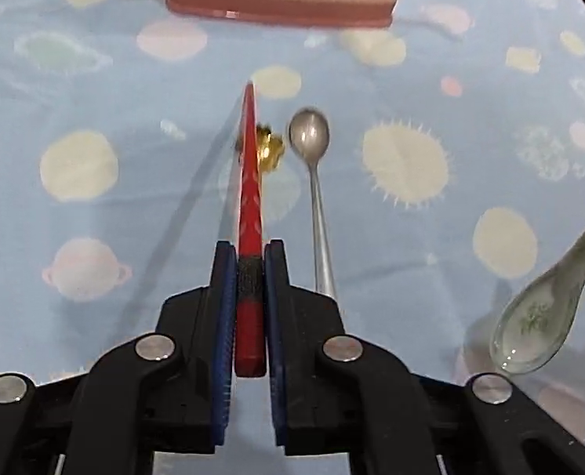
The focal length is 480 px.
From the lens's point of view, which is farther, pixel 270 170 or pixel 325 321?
pixel 270 170

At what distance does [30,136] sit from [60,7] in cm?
12.0

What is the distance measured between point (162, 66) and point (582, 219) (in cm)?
31.8

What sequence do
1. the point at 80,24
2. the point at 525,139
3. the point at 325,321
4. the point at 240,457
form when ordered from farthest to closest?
the point at 525,139 > the point at 80,24 > the point at 240,457 > the point at 325,321

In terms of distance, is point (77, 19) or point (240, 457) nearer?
point (240, 457)

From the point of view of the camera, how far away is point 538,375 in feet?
0.816

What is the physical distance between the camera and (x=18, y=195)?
0.233 meters

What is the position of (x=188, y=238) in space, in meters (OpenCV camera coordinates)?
(-0.054, 0.001, 0.249)

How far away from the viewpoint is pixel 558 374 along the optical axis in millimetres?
251

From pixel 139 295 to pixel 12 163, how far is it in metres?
0.108

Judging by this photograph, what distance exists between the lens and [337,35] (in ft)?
1.125

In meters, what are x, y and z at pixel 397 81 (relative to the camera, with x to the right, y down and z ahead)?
(0.078, -0.111, 0.335)

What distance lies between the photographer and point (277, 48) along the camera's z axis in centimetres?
32.5

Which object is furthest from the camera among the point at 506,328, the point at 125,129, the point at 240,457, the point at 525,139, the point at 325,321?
the point at 525,139

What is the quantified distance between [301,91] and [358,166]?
0.066 metres

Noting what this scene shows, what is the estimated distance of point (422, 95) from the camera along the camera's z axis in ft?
1.100

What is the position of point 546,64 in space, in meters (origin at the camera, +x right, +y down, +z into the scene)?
(0.238, -0.144, 0.379)

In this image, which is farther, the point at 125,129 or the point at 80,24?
the point at 80,24

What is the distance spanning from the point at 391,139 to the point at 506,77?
142mm

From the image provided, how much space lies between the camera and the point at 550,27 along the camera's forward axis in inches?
15.98

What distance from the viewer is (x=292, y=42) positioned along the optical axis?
13.01 inches

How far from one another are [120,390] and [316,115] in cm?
24.7

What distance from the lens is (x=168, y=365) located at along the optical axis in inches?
2.98
